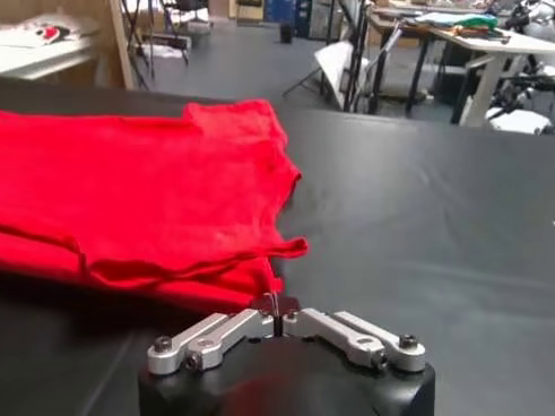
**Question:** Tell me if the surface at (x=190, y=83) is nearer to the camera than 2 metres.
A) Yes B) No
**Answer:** B

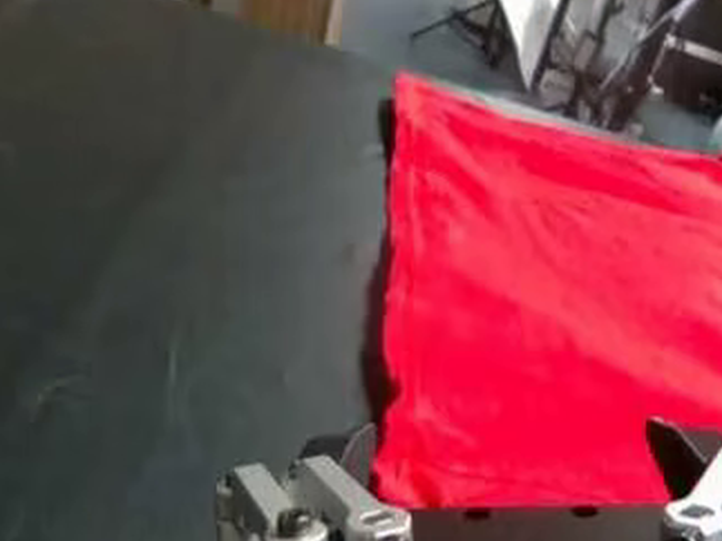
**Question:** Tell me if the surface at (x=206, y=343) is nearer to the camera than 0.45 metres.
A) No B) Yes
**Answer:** B

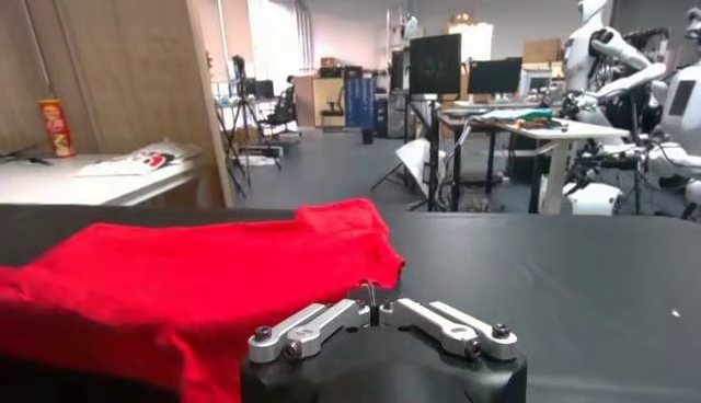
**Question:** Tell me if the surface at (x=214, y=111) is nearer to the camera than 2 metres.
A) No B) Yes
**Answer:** B

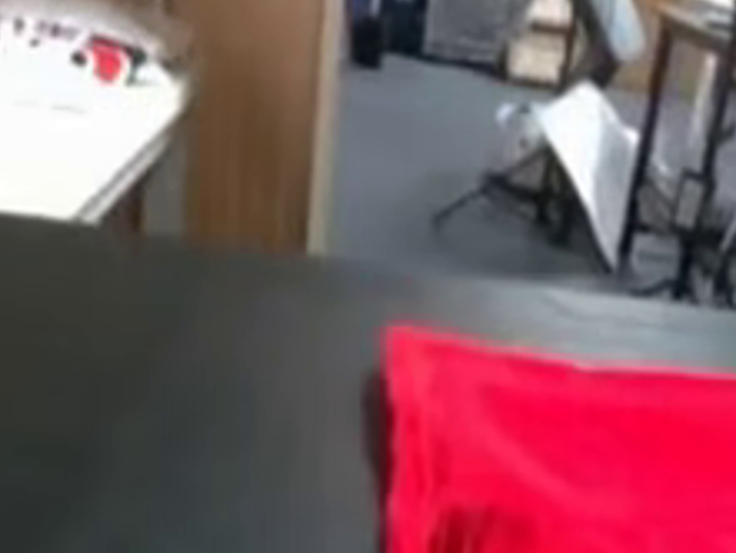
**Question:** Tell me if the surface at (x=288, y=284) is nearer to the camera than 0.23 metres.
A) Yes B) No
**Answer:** B

